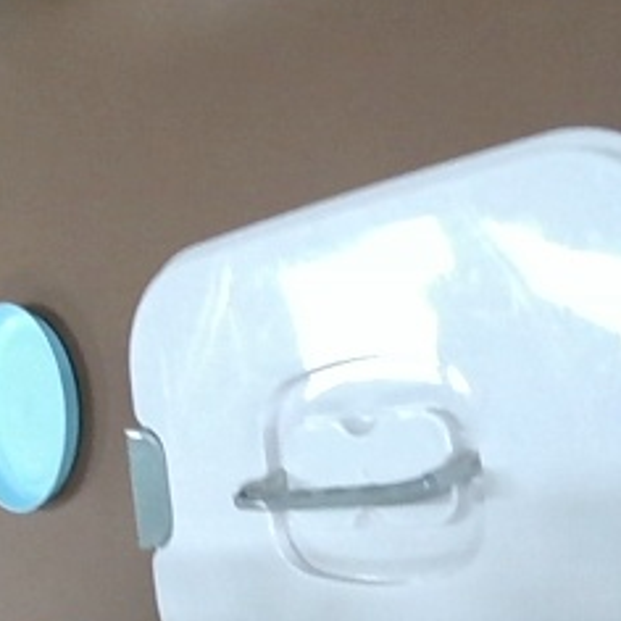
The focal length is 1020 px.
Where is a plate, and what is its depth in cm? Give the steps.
Pixel: (19, 393)
Endpoints: (19, 306), (19, 511)
Size in the image = 511 - 306 = 205 px
Actual size ~ 18.5 cm
Distance from the camera = focal length * actual size / size in the image = 1020 * 18.5 / 205 = 92.0 cm
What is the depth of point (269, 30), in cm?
67.4
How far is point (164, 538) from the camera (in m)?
0.54
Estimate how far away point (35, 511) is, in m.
0.92
